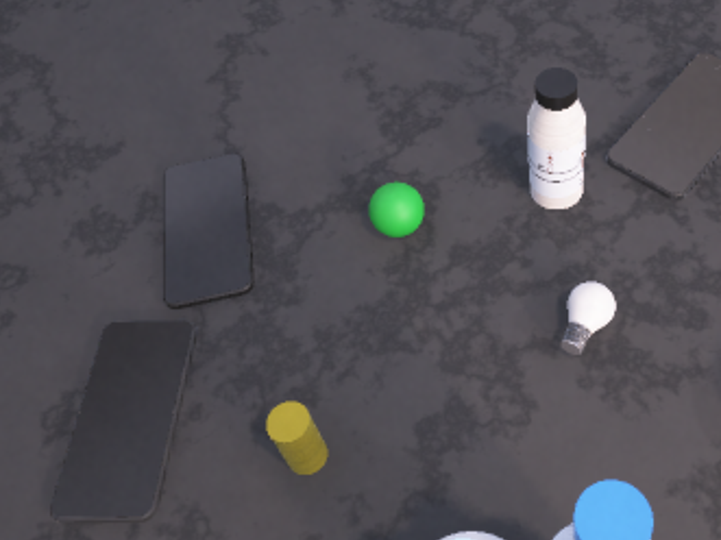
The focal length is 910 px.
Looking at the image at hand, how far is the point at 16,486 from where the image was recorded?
0.662m

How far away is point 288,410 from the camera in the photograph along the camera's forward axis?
0.591 m

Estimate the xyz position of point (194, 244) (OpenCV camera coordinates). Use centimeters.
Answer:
(-12.8, -2.1, 73.7)

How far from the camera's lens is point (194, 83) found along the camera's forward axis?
0.850m

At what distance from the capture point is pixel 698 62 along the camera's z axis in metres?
0.752

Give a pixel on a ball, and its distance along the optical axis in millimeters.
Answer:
(397, 210), 684 millimeters

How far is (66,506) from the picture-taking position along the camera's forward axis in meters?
0.638

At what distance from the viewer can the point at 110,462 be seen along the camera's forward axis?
2.129ft

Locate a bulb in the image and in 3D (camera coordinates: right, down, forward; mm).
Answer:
(587, 314), at (157, 31, 619)

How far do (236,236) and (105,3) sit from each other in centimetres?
35.2

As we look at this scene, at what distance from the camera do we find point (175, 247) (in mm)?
740

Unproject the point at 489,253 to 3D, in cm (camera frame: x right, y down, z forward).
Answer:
(9.9, -1.3, 69.4)

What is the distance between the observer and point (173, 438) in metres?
0.655
